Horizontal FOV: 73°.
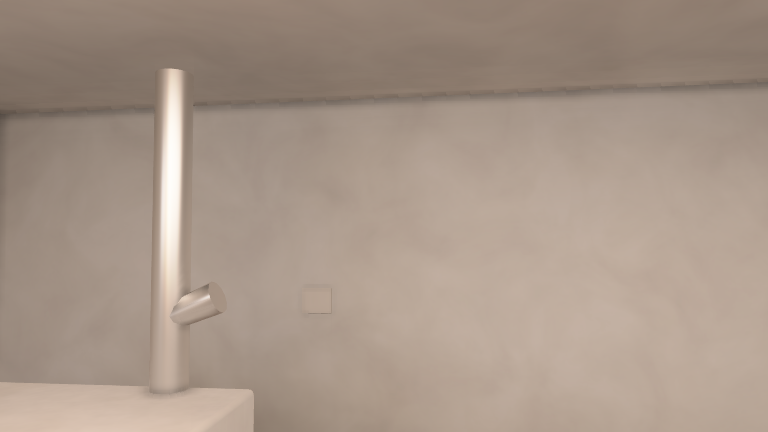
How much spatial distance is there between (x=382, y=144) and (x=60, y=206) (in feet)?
4.538

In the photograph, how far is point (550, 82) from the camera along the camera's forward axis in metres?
1.848

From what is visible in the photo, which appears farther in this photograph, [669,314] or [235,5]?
[669,314]

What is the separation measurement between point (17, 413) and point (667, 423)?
1.950 meters

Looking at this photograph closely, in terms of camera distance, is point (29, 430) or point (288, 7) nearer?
point (29, 430)

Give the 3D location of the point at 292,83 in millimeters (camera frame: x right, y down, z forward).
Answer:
(-326, -472, 1841)

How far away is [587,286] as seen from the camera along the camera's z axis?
1.895 meters

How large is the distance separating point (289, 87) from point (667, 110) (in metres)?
1.387

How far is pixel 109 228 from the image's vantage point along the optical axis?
2.140 meters

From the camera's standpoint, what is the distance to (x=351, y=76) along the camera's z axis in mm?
1769

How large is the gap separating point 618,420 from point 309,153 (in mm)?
1515

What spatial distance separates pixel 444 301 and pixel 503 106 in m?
0.774

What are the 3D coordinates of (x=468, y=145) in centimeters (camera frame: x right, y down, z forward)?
(32.3, -27.0, 197.8)

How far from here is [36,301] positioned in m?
2.161

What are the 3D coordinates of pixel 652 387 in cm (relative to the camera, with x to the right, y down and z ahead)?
(95.9, 61.3, 184.7)

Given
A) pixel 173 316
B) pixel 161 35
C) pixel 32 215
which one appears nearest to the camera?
pixel 173 316

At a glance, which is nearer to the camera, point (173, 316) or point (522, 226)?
point (173, 316)

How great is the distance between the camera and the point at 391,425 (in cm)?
195.2

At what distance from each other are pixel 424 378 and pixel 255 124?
3.928ft

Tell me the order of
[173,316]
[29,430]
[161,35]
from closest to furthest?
[29,430]
[173,316]
[161,35]

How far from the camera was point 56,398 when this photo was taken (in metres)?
1.170

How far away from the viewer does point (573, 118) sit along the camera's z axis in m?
1.935

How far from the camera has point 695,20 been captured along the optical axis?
1344 mm
